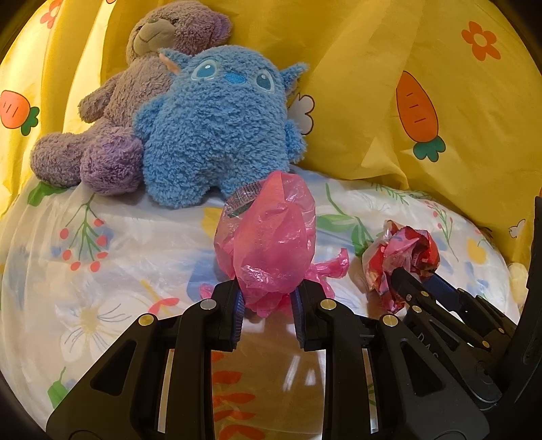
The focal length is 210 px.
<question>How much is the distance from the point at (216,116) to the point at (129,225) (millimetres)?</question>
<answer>about 134 mm</answer>
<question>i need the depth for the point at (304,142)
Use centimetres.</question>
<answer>about 24.0 cm</answer>
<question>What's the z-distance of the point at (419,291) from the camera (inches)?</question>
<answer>about 4.1 in</answer>
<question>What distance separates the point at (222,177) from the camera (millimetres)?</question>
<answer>about 215 mm</answer>
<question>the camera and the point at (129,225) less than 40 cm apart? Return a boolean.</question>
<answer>true</answer>
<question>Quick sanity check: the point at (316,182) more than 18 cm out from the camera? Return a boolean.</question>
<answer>true</answer>
